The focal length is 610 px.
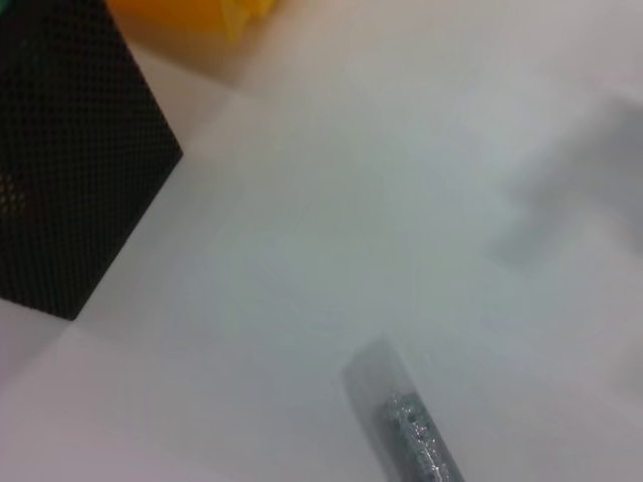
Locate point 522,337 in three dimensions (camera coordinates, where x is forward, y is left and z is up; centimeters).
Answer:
(20.9, -7.1, -3.2)

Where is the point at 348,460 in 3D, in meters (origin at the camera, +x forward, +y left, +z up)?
(0.199, -0.011, -0.070)

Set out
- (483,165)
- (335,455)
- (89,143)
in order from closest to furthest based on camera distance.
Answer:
(89,143)
(335,455)
(483,165)

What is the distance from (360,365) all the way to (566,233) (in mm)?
87

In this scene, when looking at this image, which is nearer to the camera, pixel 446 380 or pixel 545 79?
pixel 446 380

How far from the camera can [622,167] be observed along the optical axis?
0.739 feet

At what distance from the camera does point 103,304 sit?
8.36 inches

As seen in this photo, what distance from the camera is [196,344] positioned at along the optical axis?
209 millimetres

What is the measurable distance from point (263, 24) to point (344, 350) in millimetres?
131

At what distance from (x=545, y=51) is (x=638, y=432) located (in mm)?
142

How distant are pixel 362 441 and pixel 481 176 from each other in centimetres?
10.3

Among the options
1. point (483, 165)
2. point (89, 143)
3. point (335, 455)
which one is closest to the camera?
point (89, 143)

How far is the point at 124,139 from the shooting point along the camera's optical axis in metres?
0.180

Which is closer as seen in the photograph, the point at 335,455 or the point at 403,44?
the point at 335,455

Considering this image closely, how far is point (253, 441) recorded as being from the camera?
20.0 centimetres

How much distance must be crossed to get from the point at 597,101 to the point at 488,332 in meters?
0.099

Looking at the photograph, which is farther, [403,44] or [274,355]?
[403,44]

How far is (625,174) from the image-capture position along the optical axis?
22.5cm

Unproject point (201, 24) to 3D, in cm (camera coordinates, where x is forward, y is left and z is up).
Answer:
(21.5, 3.9, 7.7)

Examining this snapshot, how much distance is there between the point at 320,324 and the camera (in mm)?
210

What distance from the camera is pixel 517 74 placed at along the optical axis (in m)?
0.235

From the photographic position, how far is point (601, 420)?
0.202 metres

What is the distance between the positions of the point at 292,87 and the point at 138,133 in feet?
0.233
